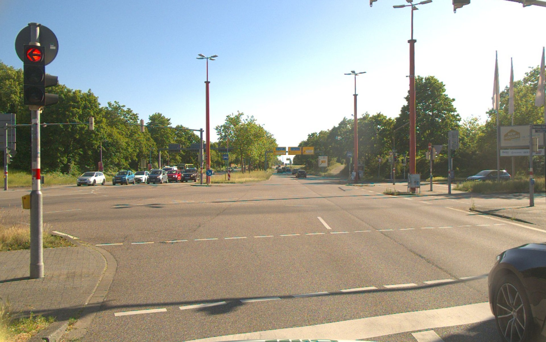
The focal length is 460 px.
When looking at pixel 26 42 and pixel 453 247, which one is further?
pixel 453 247

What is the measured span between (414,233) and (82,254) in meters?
7.79

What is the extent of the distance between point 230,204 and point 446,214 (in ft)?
29.6

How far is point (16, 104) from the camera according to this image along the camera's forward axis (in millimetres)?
74088

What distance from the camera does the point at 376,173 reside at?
77.2 metres

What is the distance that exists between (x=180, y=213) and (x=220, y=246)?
23.4 ft

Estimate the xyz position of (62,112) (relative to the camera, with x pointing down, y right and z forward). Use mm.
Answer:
(-7171, -29035, 61933)

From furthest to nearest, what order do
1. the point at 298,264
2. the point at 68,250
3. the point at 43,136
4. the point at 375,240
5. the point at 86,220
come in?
the point at 43,136
the point at 86,220
the point at 375,240
the point at 68,250
the point at 298,264

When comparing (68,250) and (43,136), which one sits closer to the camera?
(68,250)

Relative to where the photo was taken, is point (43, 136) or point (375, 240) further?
point (43, 136)

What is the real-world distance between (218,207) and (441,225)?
359 inches

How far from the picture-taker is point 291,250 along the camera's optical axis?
9147mm

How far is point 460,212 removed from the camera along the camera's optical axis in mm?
17047

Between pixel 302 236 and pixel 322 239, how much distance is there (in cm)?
64

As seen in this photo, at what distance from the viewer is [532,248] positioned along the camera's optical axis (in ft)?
13.0

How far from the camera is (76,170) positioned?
229ft

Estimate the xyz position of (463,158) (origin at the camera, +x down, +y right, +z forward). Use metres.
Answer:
(-1.34, 27.37, 67.55)

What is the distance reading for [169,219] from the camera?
14.4 meters

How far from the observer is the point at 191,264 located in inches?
304

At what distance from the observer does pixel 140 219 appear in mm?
14365

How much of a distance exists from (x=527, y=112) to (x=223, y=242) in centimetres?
5936

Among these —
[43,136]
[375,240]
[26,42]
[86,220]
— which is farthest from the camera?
[43,136]

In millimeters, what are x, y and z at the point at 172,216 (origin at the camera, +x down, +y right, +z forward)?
(1519, -3497, 15344)
